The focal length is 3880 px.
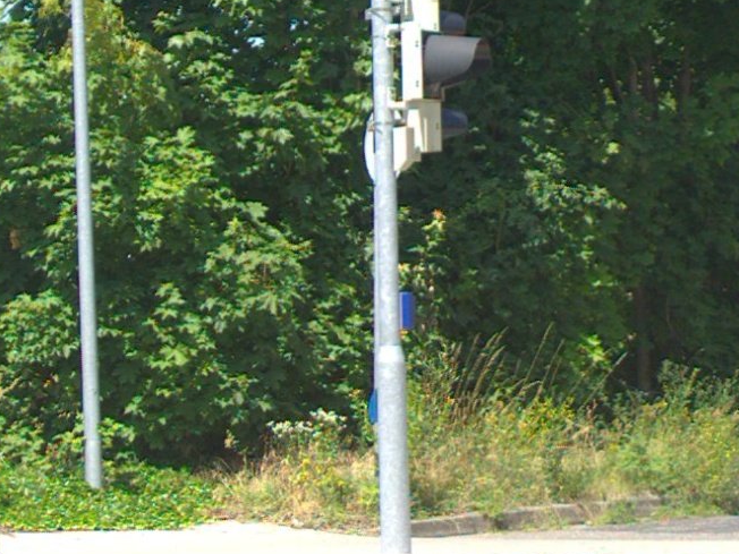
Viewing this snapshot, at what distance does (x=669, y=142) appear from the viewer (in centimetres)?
3045

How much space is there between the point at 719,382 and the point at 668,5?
2903 mm

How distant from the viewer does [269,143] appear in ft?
94.2

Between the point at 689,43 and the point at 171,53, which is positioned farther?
the point at 689,43

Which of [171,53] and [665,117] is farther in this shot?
[665,117]

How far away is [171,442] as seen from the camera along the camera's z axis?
2869cm

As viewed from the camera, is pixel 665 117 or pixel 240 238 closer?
pixel 240 238

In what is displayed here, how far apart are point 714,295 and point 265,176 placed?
4564 mm

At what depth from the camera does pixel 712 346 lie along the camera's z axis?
106ft

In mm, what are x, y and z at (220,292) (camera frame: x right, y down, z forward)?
(-1088, 116, 28405)

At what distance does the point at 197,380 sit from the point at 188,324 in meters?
0.41

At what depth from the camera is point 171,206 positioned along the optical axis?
28106mm

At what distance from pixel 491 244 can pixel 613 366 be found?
1.52 m

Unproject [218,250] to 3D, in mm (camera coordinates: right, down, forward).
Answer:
(-1108, -194, 28427)

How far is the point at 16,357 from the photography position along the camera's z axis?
1214cm

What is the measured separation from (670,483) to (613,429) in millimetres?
577

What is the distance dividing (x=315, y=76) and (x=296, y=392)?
244cm

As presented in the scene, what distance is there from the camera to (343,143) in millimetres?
28845

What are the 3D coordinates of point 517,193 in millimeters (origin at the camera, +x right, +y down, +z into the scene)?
(1129, -633, 29859)

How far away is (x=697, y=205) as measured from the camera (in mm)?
31736

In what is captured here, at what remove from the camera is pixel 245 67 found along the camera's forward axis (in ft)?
94.9
